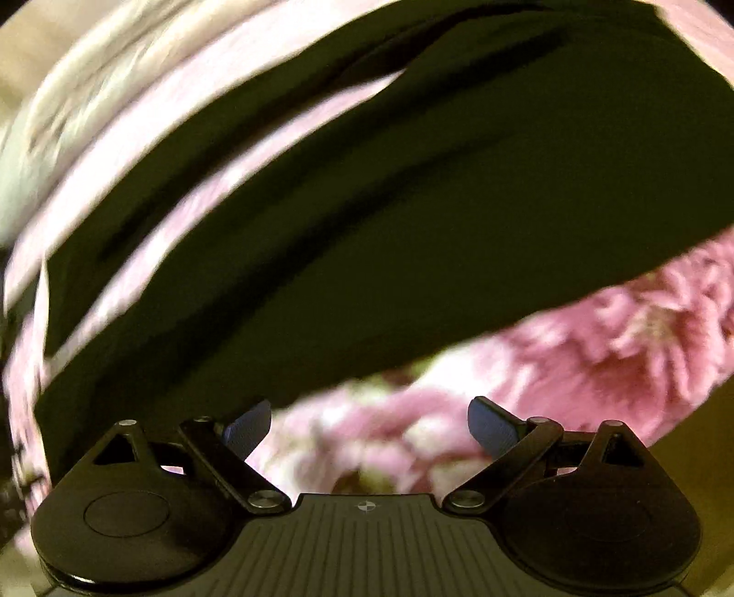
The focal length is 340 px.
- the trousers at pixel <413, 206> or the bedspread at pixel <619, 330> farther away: trousers
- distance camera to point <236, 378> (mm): 221
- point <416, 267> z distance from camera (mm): 203
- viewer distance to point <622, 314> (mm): 160
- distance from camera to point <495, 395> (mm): 175
